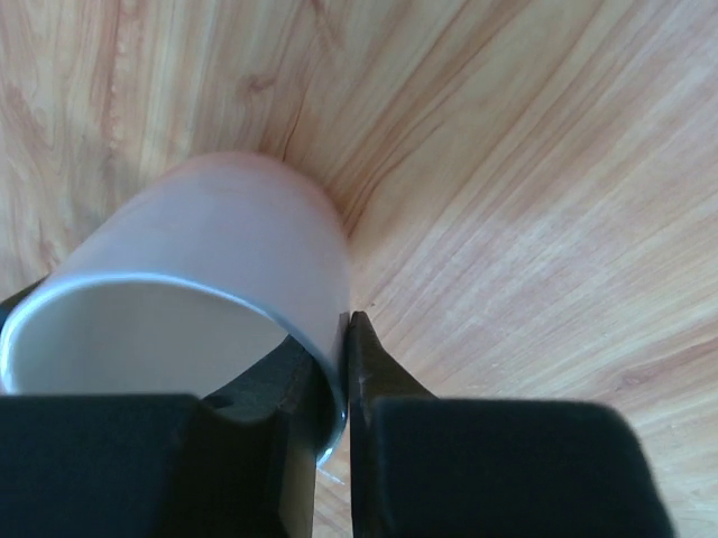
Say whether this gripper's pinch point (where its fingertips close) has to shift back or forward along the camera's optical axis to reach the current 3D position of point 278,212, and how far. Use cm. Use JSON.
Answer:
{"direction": "back", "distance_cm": 2.7}

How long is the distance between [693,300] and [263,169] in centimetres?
14.6

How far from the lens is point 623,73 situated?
4.52 inches

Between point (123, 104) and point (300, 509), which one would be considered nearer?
point (300, 509)

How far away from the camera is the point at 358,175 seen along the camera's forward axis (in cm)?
16.7

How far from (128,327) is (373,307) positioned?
0.343 ft

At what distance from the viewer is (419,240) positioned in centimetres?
17.2

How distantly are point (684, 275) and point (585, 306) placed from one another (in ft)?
0.105

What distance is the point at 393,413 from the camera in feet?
0.108

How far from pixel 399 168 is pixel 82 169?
0.185 meters

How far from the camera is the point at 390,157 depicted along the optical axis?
157 millimetres

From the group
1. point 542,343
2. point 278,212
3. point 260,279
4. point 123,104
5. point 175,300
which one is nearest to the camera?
point 260,279

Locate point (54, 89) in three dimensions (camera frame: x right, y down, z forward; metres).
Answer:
(-0.146, -0.086, 0.210)

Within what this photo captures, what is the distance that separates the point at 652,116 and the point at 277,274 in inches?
4.29

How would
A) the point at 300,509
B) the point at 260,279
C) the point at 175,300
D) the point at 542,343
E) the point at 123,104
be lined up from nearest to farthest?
the point at 300,509 < the point at 260,279 < the point at 175,300 < the point at 542,343 < the point at 123,104

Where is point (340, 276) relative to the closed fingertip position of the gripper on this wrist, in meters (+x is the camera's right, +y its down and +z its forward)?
(0.002, -0.016, -0.016)

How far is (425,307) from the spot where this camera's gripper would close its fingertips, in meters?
0.056

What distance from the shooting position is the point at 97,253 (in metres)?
0.095

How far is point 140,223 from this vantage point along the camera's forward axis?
10.2 cm

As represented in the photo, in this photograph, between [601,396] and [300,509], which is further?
[601,396]

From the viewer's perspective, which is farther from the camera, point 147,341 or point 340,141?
point 340,141

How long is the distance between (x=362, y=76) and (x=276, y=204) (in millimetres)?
56

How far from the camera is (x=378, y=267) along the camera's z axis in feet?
0.620

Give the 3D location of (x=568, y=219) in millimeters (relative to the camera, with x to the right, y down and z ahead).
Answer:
(70, -15, 143)

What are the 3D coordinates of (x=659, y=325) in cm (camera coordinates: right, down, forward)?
(10.6, 2.1, 15.1)

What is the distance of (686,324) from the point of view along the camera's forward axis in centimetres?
14.6

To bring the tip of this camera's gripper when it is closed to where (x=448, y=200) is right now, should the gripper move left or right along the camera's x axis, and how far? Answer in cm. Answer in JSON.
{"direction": "right", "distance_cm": 4.0}
